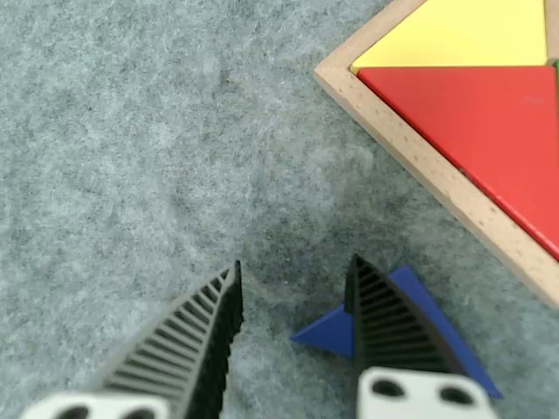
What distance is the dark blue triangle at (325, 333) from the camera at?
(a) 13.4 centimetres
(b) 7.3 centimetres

(a) 13.4 centimetres

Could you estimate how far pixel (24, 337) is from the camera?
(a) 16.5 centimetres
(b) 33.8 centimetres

(a) 16.5 centimetres

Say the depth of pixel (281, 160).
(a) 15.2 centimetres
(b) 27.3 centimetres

(a) 15.2 centimetres

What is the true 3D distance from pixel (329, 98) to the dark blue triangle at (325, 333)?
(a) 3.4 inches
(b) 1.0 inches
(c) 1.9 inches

(a) 3.4 inches

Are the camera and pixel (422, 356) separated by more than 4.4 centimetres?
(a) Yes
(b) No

(a) Yes

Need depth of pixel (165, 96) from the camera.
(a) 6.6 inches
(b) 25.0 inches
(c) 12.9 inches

(a) 6.6 inches

